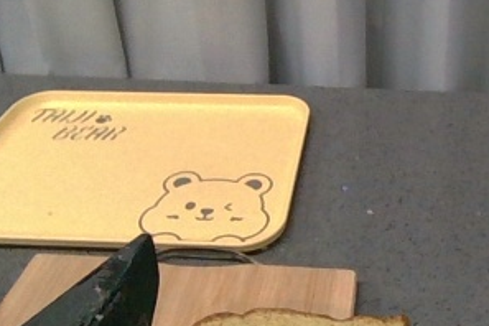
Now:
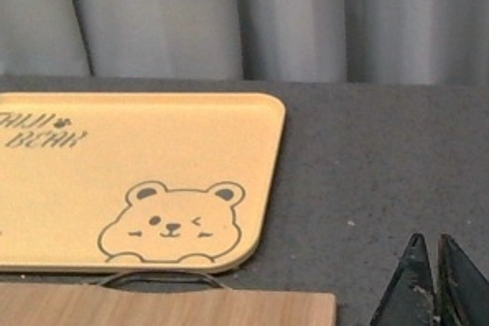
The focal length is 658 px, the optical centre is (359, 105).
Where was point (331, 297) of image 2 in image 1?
[352, 273]
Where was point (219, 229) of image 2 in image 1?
[249, 214]
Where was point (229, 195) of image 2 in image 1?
[258, 185]
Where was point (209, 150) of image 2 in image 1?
[239, 145]
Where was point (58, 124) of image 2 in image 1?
[100, 120]
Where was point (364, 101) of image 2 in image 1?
[382, 104]
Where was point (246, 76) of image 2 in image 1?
[272, 80]
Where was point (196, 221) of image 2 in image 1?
[228, 207]
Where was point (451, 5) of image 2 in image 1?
[465, 17]
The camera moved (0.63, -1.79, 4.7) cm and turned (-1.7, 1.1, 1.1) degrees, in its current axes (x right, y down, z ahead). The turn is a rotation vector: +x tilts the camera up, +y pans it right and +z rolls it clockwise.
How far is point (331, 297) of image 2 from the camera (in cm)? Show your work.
In image 1: (352, 273)
Lens distortion: small
With the camera's turn undone = (352, 273) rotated by (1.7, -1.1, -1.1) degrees = (342, 253)
Parallax in y = 253 - 297 = -44 px
Pixels from centre = 253 - 105 = 148 px
Depth = (focal length * move down - pixels from centre * move ahead) / parallax = (658 * (-1.79) - 148 * 4.7) / (-44) = (-1177.82 - 695.6) / (-44) = -1873.42 / (-44) = 42.6 cm
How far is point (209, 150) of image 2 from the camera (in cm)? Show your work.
In image 1: (239, 145)
Lens distortion: small
With the camera's turn undone = (239, 145) rotated by (1.7, -1.1, -1.1) degrees = (227, 128)
Parallax in y = 128 - 150 = -22 px
Pixels from centre = 128 - 105 = 23 px
Depth = (focal length * move down - pixels from centre * move ahead) / parallax = (658 * (-1.79) - 23 * 4.7) / (-22) = (-1177.82 - 108.1) / (-22) = -1285.92 / (-22) = 58.5 cm
